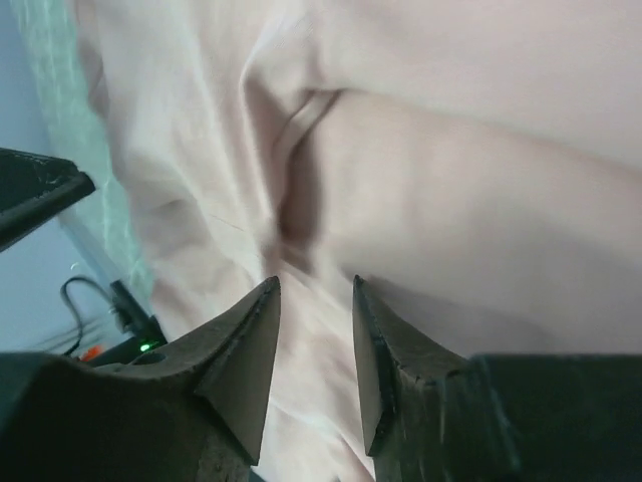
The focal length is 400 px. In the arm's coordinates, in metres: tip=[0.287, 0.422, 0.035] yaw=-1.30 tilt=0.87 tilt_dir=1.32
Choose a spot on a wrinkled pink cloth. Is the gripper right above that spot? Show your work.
Wrinkled pink cloth: pixel (442, 151)
Spot straight below the gripper: (334, 277)
Error right in the image ≈ 0.041 m
Error up in the image ≈ 0.058 m
Image right, in the arm's axes = (cos(yaw), sin(yaw)) = (cos(-1.30), sin(-1.30)) = (0.267, -0.964)
Image up, in the arm's axes = (-sin(yaw), cos(yaw)) = (0.964, 0.267)
Move = error right × image right + error up × image up = 0.041 × (0.267, -0.964) + 0.058 × (0.964, 0.267) = (0.067, -0.024) m
New position = tip + move = (0.287, 0.422) + (0.067, -0.024) = (0.354, 0.398) m
Distance to move = √(0.067² + (-0.024)²) = 0.071 m
Lined up (within 0.02 m)? 0.071 ≥ 0.02, so no
